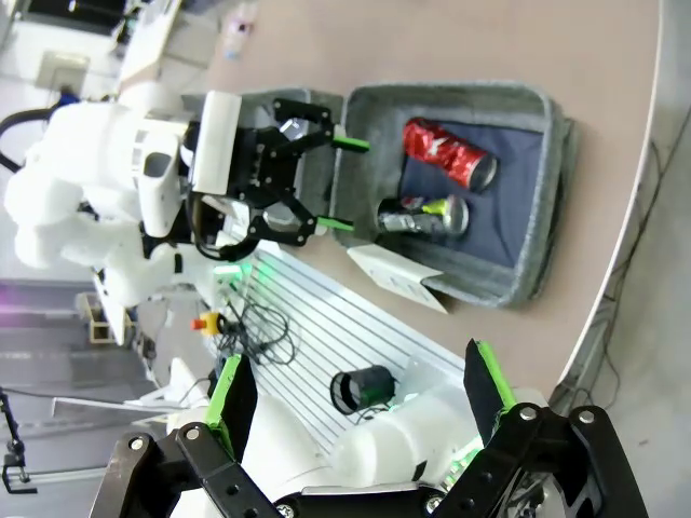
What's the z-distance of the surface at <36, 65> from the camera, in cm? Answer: 378.2 centimeters.
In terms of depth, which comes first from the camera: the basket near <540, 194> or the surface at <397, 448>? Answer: The basket near <540, 194>.
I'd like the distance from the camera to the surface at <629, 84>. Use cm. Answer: 32.6 centimeters.
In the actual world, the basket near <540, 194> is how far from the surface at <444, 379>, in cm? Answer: 41.6 centimeters.
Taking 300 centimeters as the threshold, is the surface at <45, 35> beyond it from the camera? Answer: Yes.
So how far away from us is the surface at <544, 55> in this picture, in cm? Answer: 39.9 centimeters.
